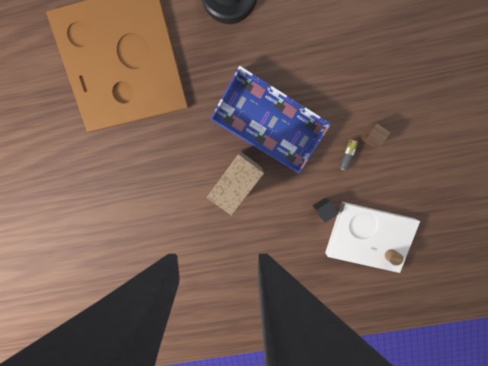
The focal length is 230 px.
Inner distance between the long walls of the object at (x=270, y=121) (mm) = 87
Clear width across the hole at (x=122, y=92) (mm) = 35
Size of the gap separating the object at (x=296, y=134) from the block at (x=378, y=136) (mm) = 62
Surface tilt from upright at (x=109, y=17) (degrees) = 90
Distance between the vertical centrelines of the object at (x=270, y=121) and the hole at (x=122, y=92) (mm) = 245
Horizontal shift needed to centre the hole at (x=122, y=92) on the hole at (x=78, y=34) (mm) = 106
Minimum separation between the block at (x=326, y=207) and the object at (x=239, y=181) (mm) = 117
